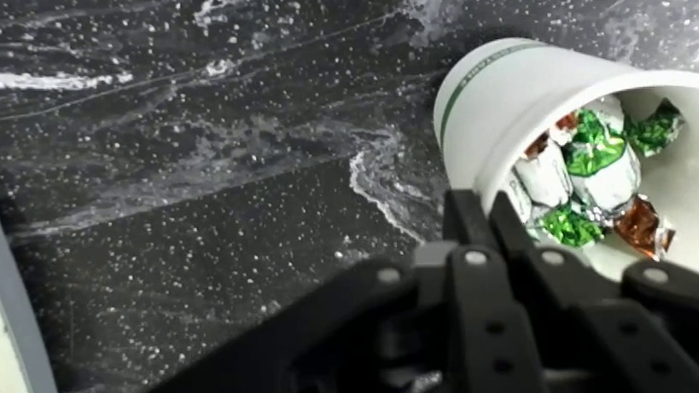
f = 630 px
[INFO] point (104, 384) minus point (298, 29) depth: 80 mm
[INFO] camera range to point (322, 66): 260 mm
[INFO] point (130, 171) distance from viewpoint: 281 mm
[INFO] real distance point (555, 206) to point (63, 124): 204 mm
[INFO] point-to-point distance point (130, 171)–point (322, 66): 99 mm
